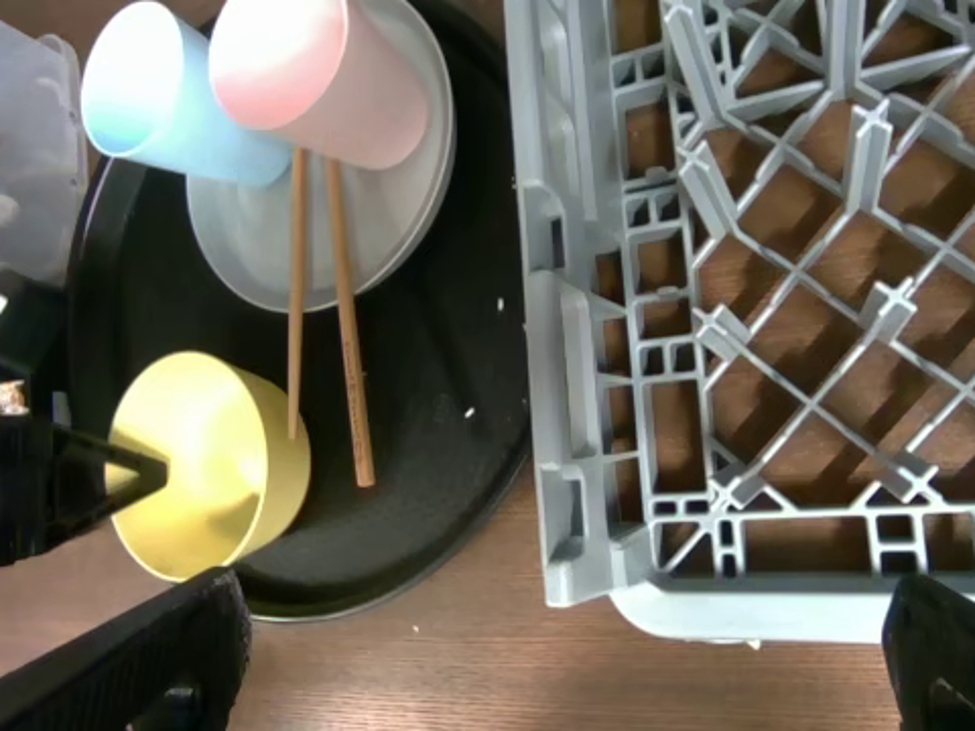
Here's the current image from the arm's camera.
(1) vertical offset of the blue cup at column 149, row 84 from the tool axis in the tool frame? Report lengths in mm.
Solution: You'd move 63 millimetres up.
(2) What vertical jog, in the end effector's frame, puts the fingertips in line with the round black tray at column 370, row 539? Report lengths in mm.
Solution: It's 162 millimetres down.
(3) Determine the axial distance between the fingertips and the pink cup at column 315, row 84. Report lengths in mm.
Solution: About 245 millimetres along the axis.
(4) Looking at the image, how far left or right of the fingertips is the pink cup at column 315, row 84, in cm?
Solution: 10.9 centimetres to the left, roughly.
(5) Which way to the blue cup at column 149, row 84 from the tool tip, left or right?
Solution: I'm going with left.
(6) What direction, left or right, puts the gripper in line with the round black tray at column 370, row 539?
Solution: Left, that's it.
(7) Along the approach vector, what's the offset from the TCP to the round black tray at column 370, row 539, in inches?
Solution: About 8.3 inches, forward only.
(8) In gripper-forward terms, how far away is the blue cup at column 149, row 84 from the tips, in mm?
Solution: The blue cup at column 149, row 84: 304 millimetres.
